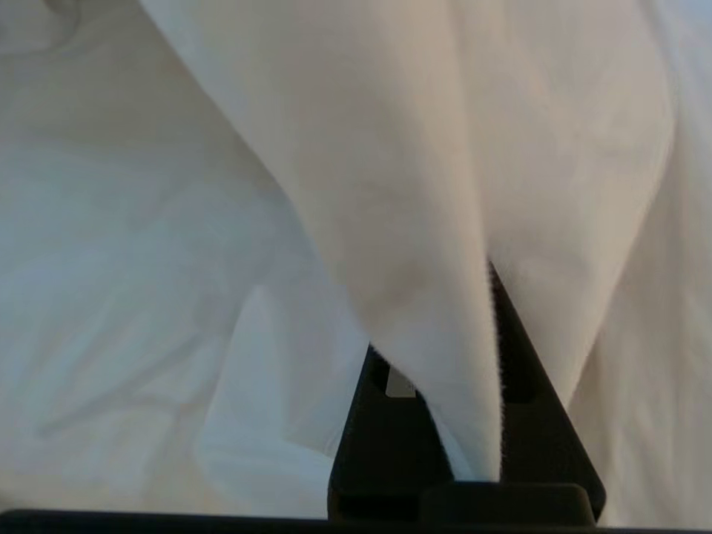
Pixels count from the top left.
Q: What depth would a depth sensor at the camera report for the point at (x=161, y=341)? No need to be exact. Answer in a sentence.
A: That's 247 millimeters.
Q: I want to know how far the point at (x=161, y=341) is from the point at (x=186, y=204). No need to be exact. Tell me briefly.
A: About 72 millimeters, straight-line.
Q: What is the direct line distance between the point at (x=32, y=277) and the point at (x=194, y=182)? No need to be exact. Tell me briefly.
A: Straight line: 87 millimeters.
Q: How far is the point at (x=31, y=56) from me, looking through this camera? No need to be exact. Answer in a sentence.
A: Its depth is about 255 millimeters.
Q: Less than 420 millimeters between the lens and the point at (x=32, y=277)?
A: Yes.
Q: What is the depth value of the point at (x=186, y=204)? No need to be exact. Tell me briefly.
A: Close to 263 millimeters.
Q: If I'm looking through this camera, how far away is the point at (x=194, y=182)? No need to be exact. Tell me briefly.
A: Close to 265 millimeters.
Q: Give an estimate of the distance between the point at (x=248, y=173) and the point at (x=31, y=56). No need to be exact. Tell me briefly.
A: approx 117 millimeters
